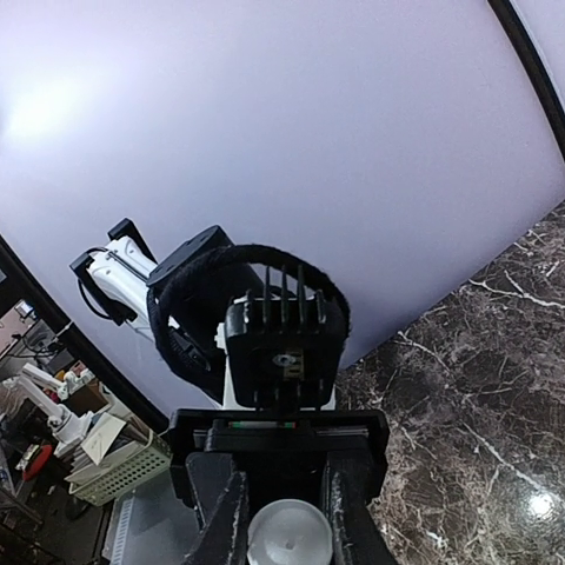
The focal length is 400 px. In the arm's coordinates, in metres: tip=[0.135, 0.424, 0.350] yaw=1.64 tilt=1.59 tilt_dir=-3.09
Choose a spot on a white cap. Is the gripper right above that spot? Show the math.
White cap: pixel (290, 532)
Where the gripper would land: below the picture
Error right in the picture ≈ 0.001 m
Error up in the picture ≈ -0.014 m (measured in the arm's xy plane; from this camera angle, the point appears above the landing spot)
Picture right, in the arm's axes = (cos(yaw), sin(yaw)) = (cos(1.64), sin(1.64)) = (-0.069, 0.998)
Picture up, in the arm's axes = (-sin(yaw), cos(yaw)) = (-0.998, -0.069)
Move = error right * picture right + error up * picture up = 0.001 * (-0.069, 0.998) + (-0.014) * (-0.998, -0.069) = (0.014, 0.002) m
Goal = tip + move = (0.135, 0.424) + (0.014, 0.002) = (0.149, 0.426) m
Length of the move = sqrt(0.014^2 + 0.002^2) = 0.014 m
Lined up (within 0.02 m)? 0.014 < 0.02, so yes
